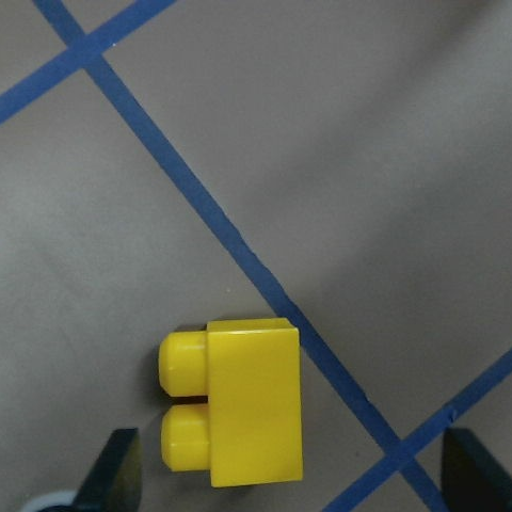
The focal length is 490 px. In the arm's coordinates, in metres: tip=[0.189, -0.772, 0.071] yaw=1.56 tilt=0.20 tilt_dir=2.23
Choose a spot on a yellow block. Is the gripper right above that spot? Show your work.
Yellow block: at (240, 363)
Where the gripper would land: (272, 401)
Offset right in the image ≈ -0.013 m
Offset up in the image ≈ 0.016 m
Image right, in the arm's axes = (cos(yaw), sin(yaw)) = (cos(1.56), sin(1.56)) = (0.011, 1.000)
Image up, in the arm's axes = (-sin(yaw), cos(yaw)) = (-1.000, 0.011)
Move = offset right · image right + offset up · image up = -0.013 · (0.011, 1.000) + 0.016 · (-1.000, 0.011) = (-0.016, -0.013) m
Target = tip + move = (0.189, -0.772) + (-0.016, -0.013) = (0.173, -0.785) m
Length of the move = √((-0.016)² + (-0.013)²) = 0.021 m
Lined up (within 0.02 m)? 0.021 ≥ 0.02, so no
